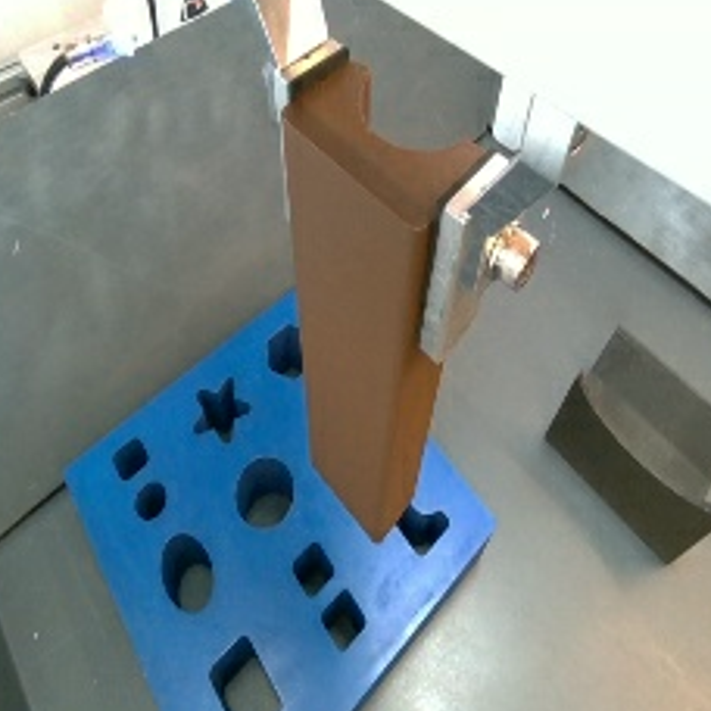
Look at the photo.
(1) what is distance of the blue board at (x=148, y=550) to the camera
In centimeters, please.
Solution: The depth is 33.2 centimeters.
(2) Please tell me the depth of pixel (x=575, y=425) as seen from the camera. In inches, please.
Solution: Pixel (x=575, y=425) sits about 16.0 inches away.
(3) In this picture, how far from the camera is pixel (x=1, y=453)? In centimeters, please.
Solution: 37.0 centimeters from the camera.
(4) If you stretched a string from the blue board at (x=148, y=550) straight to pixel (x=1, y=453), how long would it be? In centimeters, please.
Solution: About 14.5 centimeters apart.
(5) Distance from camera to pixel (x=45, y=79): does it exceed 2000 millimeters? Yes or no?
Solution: No.
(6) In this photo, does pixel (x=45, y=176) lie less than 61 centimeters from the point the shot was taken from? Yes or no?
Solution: Yes.
